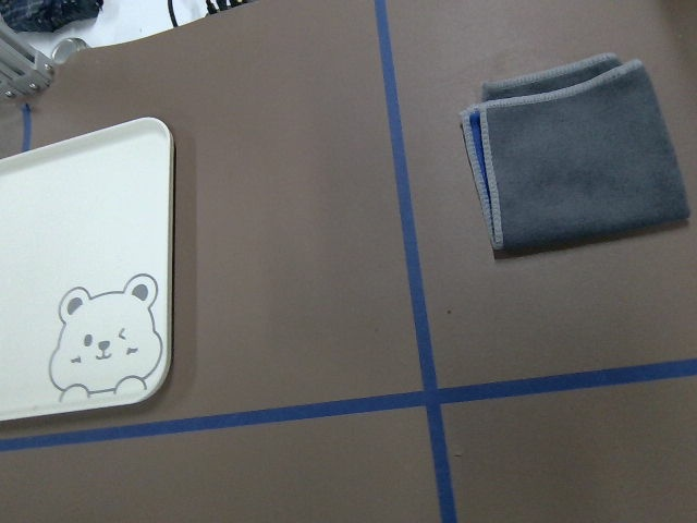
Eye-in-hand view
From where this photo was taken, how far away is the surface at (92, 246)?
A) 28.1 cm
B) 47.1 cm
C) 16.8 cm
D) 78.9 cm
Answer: B) 47.1 cm
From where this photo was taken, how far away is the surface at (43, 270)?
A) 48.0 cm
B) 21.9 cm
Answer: A) 48.0 cm
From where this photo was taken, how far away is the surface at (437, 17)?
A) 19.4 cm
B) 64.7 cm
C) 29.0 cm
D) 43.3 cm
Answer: D) 43.3 cm
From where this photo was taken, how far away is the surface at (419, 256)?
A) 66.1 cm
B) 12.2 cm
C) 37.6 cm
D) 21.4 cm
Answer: C) 37.6 cm
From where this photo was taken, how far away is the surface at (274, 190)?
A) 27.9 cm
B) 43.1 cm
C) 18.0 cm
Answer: B) 43.1 cm
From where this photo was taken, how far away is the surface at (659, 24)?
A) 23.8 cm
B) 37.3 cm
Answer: B) 37.3 cm
